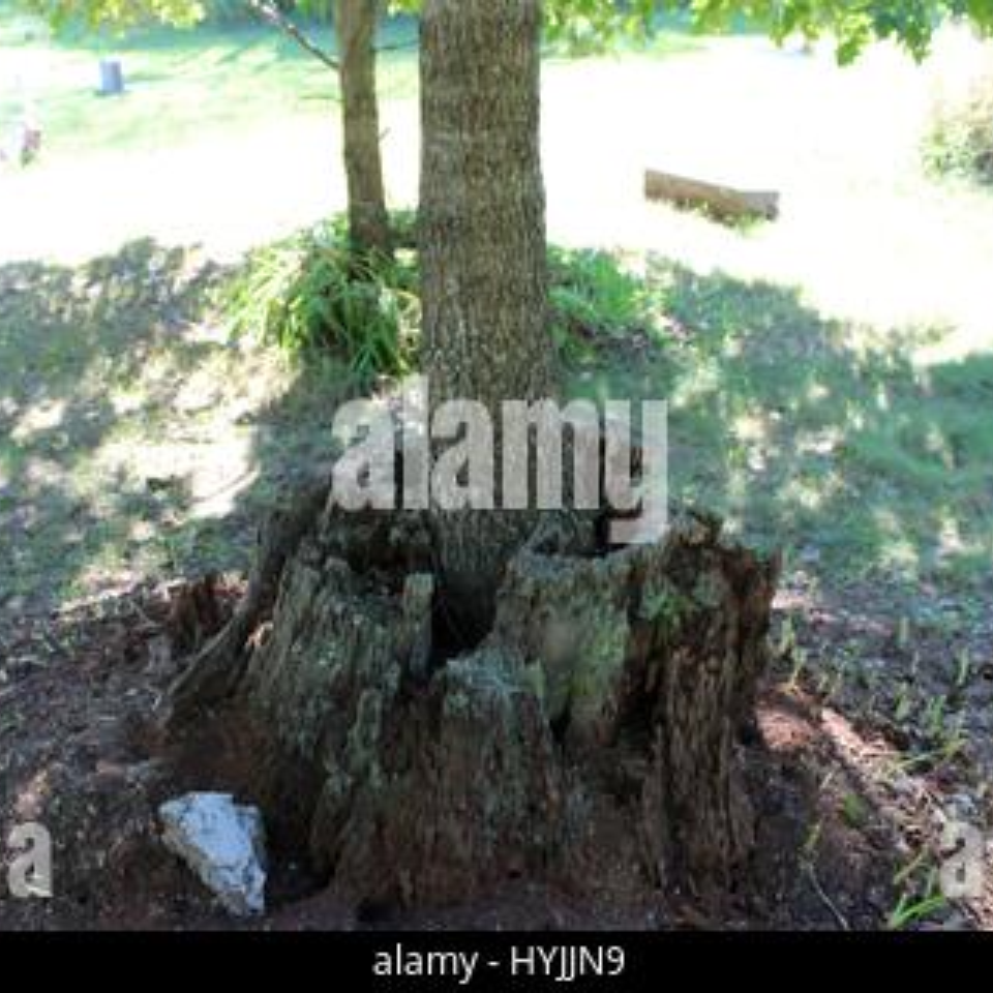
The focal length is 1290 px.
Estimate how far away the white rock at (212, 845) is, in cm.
287.1
